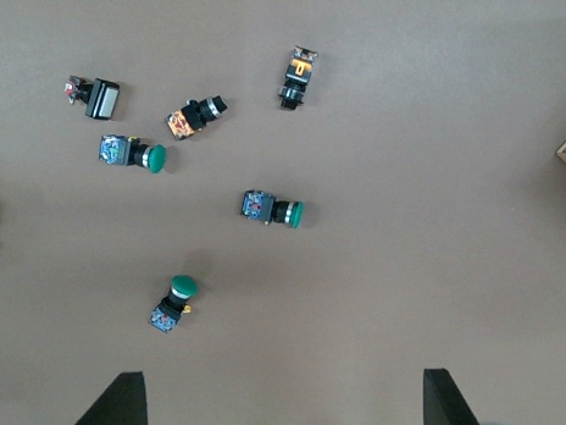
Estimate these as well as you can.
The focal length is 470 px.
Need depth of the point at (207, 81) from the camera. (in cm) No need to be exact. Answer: 63 cm
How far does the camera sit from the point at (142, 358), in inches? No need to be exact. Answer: 28 in
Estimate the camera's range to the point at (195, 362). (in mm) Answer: 712 mm
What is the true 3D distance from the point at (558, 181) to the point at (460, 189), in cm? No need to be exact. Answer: 13 cm
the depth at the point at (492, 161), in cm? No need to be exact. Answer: 62 cm
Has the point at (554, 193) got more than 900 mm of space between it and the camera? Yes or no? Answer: No
